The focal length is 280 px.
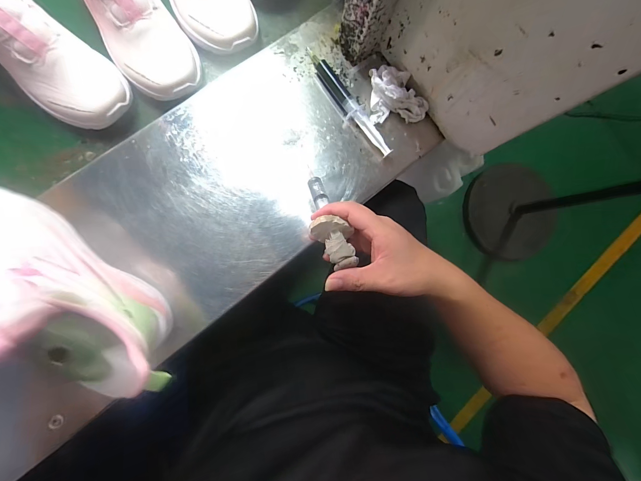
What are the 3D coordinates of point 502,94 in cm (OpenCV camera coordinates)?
(18.1, -14.5, 27.5)

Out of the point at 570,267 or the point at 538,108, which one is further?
the point at 570,267

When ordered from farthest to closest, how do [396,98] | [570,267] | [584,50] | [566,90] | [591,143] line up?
[570,267], [591,143], [396,98], [566,90], [584,50]

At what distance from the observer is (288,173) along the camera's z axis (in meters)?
0.351

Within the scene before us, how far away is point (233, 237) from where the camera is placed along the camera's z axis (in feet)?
1.106

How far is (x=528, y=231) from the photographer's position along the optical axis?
118.4 cm

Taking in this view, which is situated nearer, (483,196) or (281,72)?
(281,72)

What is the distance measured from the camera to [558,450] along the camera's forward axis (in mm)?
232

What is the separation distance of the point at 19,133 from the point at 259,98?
30.0 centimetres

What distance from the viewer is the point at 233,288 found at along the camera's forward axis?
1.098ft

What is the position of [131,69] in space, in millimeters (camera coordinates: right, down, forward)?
(-224, -203, 328)

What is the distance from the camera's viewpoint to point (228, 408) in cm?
34.5

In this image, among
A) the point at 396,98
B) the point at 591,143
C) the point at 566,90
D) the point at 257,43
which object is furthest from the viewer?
the point at 591,143

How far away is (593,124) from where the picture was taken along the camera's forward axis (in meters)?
1.003

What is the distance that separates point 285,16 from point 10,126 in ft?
1.253

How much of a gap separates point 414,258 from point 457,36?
0.225 meters

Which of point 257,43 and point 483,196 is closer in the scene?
point 257,43

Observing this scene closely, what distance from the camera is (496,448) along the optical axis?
9.41 inches

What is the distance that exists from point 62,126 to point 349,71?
0.370 metres

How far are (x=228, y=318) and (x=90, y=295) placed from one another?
0.669 feet

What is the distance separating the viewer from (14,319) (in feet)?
0.594

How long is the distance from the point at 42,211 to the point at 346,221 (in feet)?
0.955

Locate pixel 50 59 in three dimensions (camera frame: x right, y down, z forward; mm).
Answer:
(-288, -193, 295)
